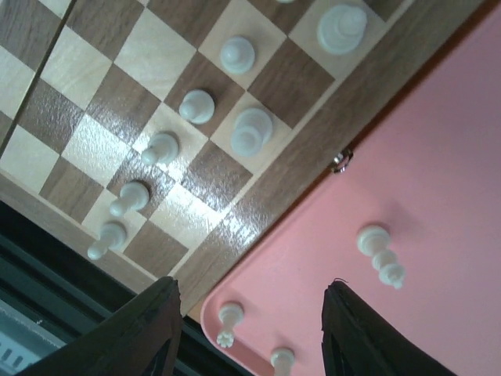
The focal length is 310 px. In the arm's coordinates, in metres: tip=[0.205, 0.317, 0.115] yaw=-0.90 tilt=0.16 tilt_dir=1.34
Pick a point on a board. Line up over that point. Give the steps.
Board: pixel (313, 137)
Going straight down, the gripper lands at: (269, 205)
Offset right in the image ≈ 0.021 m
Offset up in the image ≈ 0.038 m
Image right, in the arm's axes = (cos(yaw), sin(yaw)) = (cos(-0.90), sin(-0.90)) = (0.622, -0.783)
Image up, in the arm's axes = (-sin(yaw), cos(yaw)) = (0.783, 0.622)
Move = offset right × image right + offset up × image up = 0.021 × (0.622, -0.783) + 0.038 × (0.783, 0.622) = (0.043, 0.007) m
New position = tip + move = (0.205, 0.317) + (0.043, 0.007) = (0.248, 0.324) m
Distance to move = √(0.043² + 0.007²) = 0.044 m
Already lined up (within 0.02 m)? 0.044 ≥ 0.02, so no
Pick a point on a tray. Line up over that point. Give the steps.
Tray: pixel (442, 149)
Going straight down, the gripper lands at: (269, 205)
Offset right in the image ≈ 0.094 m
Offset up in the image ≈ 0.030 m
Image right, in the arm's axes = (cos(yaw), sin(yaw)) = (cos(-0.90), sin(-0.90)) = (0.622, -0.783)
Image up, in the arm's axes = (-sin(yaw), cos(yaw)) = (0.783, 0.622)
Move = offset right × image right + offset up × image up = 0.094 × (0.622, -0.783) + 0.030 × (0.783, 0.622) = (0.082, -0.055) m
New position = tip + move = (0.205, 0.317) + (0.082, -0.055) = (0.287, 0.262) m
Distance to move = √(0.082² + (-0.055)²) = 0.099 m
Already lined up (within 0.02 m)? 0.099 ≥ 0.02, so no
